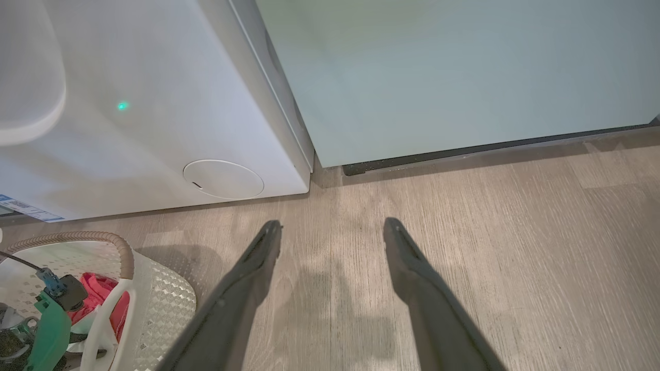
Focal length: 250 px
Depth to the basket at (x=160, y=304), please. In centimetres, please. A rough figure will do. approx. 30 centimetres
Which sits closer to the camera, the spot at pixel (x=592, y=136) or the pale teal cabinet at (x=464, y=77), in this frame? the pale teal cabinet at (x=464, y=77)
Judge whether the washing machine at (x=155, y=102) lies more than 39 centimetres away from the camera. no
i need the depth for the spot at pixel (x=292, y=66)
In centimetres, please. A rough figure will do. approx. 21 centimetres
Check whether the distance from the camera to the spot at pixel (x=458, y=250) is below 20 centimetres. no
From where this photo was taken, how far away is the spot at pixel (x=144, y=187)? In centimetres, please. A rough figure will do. approx. 37 centimetres
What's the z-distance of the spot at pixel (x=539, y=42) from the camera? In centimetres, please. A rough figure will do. approx. 19 centimetres
